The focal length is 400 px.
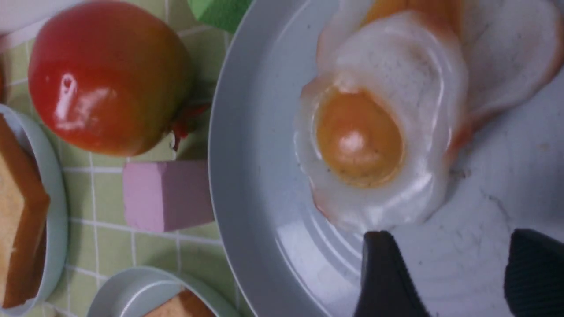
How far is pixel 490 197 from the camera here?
15.2 centimetres

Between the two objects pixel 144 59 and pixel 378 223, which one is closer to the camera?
pixel 378 223

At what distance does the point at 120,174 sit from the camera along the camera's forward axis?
11.53 inches

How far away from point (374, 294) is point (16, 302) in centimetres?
35.7

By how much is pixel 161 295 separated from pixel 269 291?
9.8 centimetres

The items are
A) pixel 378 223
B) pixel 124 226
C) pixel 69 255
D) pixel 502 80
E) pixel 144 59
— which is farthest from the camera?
pixel 69 255

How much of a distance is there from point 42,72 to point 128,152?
0.051 m

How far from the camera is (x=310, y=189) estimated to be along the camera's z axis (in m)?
0.198

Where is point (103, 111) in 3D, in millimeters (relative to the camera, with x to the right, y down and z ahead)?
(-85, -25, 182)

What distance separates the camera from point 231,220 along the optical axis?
207 mm

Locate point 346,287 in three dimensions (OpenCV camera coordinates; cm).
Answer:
(2.7, 5.7, 18.8)

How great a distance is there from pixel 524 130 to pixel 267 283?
13.0cm

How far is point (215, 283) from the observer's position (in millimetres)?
232

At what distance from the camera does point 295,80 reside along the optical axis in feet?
0.650

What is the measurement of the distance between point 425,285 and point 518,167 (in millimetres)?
60

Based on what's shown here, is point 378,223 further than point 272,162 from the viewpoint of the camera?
No

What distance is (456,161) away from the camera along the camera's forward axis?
0.158m

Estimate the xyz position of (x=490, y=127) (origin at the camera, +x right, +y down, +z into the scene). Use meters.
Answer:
(0.075, -0.014, 0.151)

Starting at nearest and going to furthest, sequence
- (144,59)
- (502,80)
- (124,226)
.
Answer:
(502,80)
(144,59)
(124,226)

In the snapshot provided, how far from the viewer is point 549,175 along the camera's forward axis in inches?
5.54

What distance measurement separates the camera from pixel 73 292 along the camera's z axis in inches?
13.51

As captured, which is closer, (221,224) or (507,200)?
(507,200)

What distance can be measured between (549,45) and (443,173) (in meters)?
0.053
